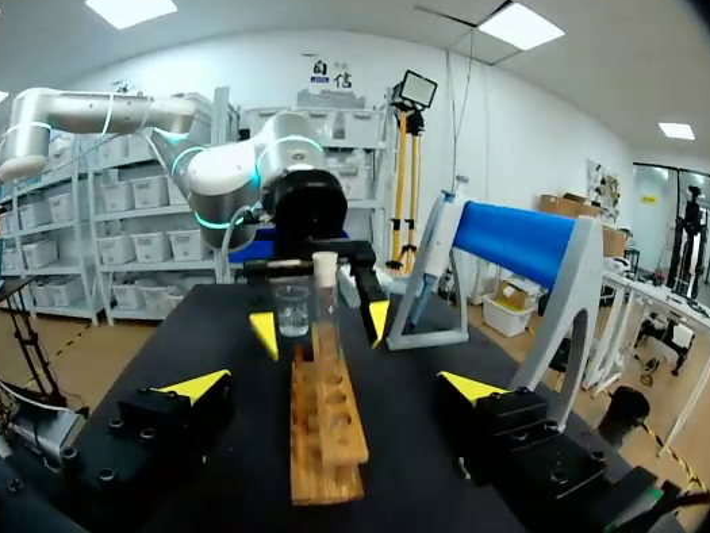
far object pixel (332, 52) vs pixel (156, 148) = pixel (332, 52)
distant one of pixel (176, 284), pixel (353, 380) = pixel (176, 284)
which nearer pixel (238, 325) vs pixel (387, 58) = pixel (238, 325)
